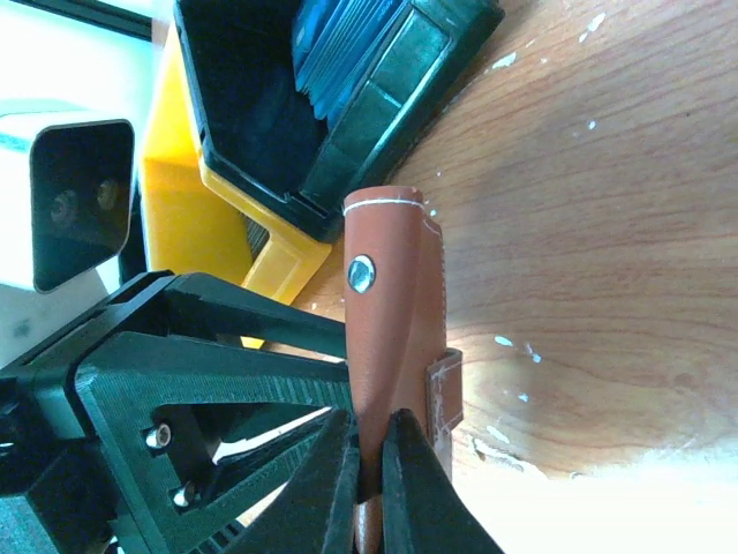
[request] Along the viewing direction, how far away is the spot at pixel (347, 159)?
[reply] 18.6 cm.
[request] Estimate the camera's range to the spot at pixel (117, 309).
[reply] 14.6 cm.
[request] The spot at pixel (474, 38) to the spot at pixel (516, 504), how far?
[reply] 16.3 cm.
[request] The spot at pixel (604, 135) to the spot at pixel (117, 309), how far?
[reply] 16.6 cm.
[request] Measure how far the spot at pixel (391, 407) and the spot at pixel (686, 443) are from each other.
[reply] 9.4 cm.
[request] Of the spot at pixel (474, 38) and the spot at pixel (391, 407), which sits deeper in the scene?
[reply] The spot at pixel (474, 38).
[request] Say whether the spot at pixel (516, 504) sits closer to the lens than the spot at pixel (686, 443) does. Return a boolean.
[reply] False
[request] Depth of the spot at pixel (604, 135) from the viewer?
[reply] 14.0 cm.
